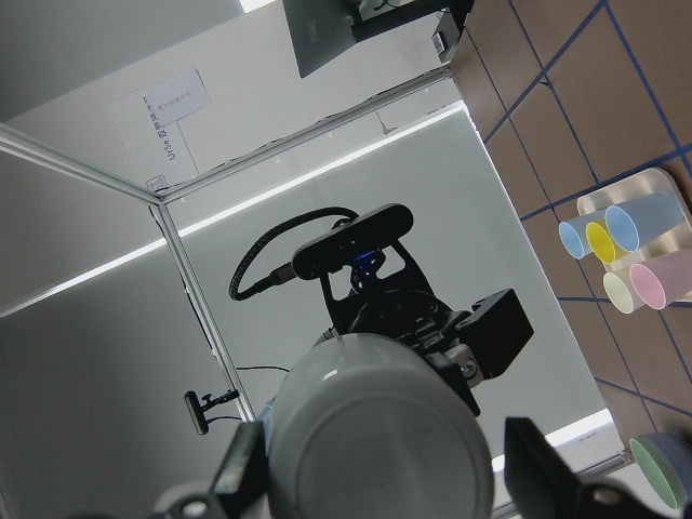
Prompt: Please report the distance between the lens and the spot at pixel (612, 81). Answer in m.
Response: 0.76 m

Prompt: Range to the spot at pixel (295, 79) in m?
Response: 2.74 m

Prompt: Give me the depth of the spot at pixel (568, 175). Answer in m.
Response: 1.02 m

